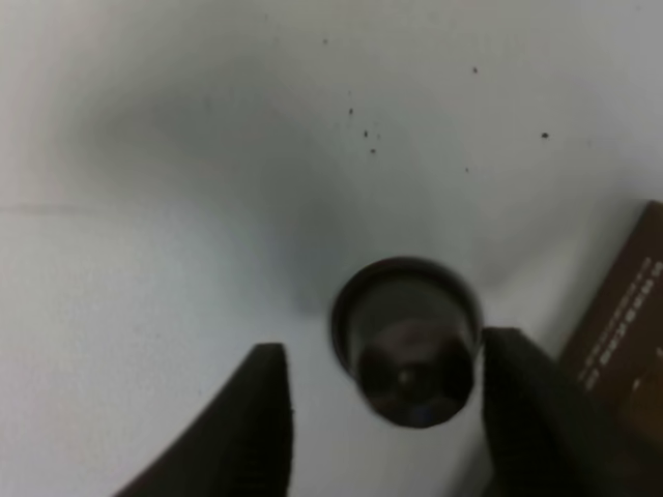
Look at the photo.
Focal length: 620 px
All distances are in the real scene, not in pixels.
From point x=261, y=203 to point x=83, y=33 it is 5.2 cm.
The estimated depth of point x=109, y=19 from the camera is 13.6 cm.
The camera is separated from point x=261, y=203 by 14.5 cm.
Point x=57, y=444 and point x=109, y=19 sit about 10.1 cm from each other.
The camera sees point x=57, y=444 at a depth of 15.4 cm.
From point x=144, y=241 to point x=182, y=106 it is 3.2 cm.
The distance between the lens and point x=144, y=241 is 14.6 cm.
